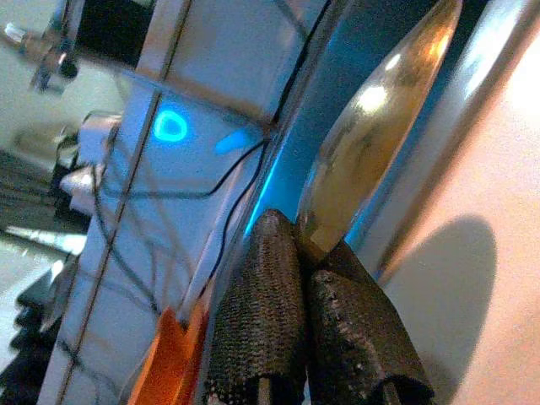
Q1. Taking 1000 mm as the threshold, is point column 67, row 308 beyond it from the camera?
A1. no

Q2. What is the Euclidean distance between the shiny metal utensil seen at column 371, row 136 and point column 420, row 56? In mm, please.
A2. 19 mm

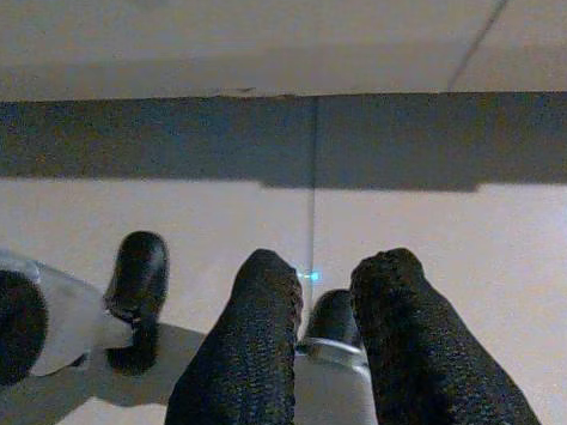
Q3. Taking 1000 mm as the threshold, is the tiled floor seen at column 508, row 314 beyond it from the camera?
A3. no

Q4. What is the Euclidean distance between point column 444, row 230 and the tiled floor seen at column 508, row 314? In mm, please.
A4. 134 mm

